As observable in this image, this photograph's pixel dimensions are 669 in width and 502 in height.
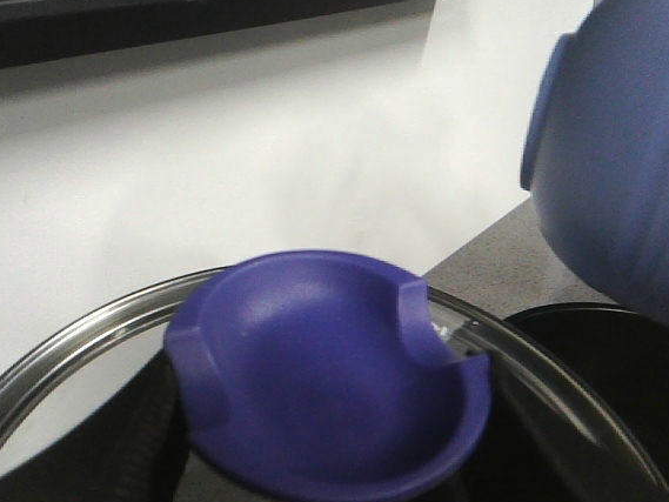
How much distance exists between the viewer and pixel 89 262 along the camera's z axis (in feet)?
1.05

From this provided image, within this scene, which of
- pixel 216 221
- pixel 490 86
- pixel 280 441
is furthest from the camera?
pixel 490 86

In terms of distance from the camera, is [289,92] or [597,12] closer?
[597,12]

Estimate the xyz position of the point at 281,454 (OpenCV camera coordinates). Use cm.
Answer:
(-0.8, 3.2, 9.5)

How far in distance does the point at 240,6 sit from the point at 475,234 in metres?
0.49

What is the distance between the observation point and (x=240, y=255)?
0.41 meters

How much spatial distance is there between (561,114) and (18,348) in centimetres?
28.5

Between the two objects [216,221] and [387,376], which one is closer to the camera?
[387,376]

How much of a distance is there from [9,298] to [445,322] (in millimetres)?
222

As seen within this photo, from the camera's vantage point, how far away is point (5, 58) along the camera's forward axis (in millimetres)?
205

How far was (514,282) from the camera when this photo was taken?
616 mm

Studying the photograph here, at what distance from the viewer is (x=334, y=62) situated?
421 millimetres

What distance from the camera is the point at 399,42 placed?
47.0 cm

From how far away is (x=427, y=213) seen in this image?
59.8 centimetres

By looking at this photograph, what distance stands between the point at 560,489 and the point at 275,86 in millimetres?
346

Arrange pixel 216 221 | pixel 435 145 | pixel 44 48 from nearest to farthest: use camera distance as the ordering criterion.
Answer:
pixel 44 48 < pixel 216 221 < pixel 435 145

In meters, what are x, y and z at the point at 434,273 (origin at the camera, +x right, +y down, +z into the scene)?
(0.109, 0.024, 0.634)

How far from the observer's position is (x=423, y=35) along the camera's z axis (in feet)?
1.62

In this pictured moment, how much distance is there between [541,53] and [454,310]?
0.58m

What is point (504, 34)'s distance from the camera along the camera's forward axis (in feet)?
1.97

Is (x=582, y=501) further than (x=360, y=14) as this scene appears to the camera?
No

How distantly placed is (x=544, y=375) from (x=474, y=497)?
80 mm

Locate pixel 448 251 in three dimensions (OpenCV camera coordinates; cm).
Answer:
(13.0, 0.0, 66.4)
